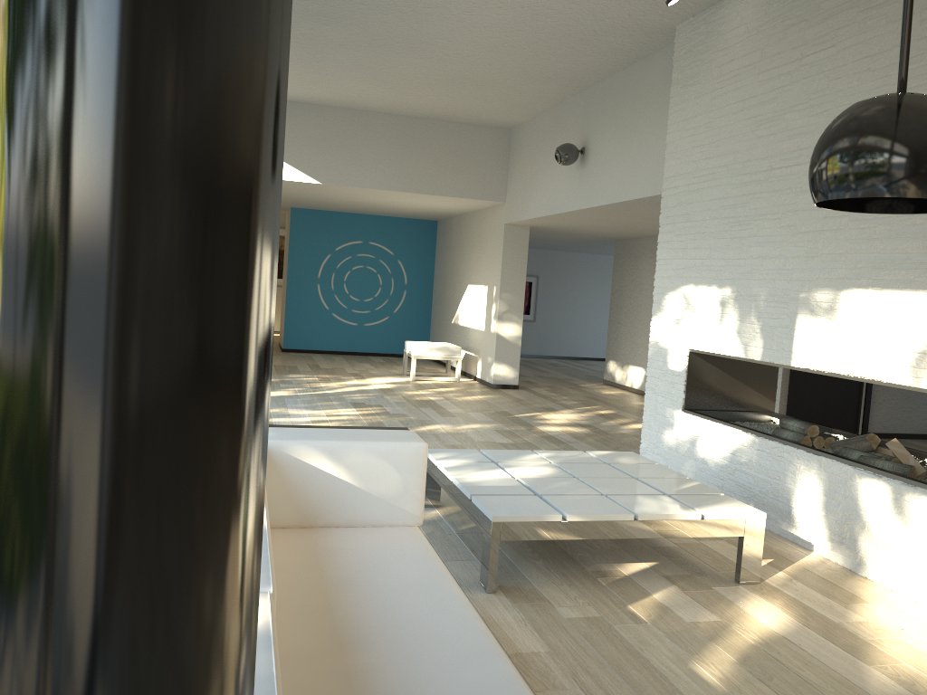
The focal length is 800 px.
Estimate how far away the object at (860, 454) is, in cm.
399.4
